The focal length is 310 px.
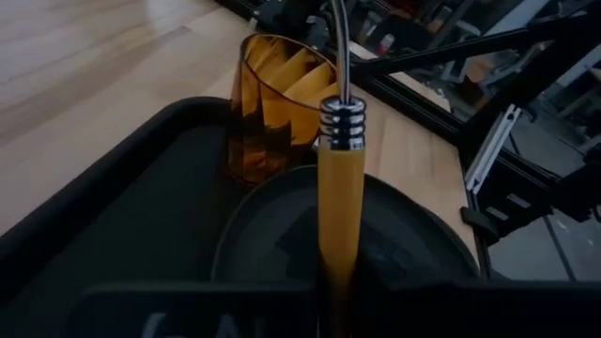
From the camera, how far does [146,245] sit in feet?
0.69

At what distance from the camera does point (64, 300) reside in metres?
0.17

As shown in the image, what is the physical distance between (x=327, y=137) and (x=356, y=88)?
47.1 centimetres

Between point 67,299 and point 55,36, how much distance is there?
0.27 meters

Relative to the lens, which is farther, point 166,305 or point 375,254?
point 375,254

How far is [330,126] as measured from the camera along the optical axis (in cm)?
7.0

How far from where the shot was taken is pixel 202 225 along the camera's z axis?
0.24 meters

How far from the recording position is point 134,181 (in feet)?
0.78

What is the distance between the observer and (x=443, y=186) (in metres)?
0.43

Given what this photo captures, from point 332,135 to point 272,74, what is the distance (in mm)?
201

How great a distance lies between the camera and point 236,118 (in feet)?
0.76

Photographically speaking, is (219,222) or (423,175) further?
(423,175)

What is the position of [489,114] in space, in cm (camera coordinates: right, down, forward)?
(29.9, -9.4, 48.3)

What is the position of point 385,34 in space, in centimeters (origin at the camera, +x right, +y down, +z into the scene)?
(56.4, -94.3, 206.3)

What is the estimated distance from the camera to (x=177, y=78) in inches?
13.24

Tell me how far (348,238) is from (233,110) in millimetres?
182

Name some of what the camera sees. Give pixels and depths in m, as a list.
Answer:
- orange handle [339, 268]: 0.076 m

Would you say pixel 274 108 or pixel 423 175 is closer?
pixel 274 108
